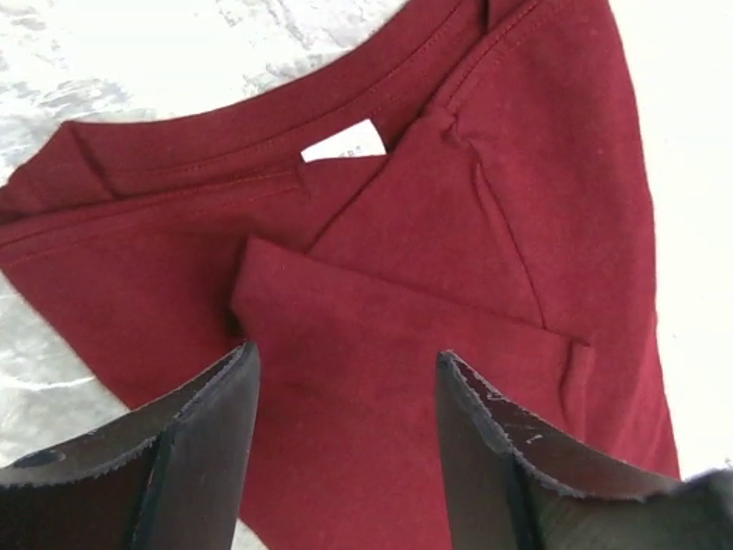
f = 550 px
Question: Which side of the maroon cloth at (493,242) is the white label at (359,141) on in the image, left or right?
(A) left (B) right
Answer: A

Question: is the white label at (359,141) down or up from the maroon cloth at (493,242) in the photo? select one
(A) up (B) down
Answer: A

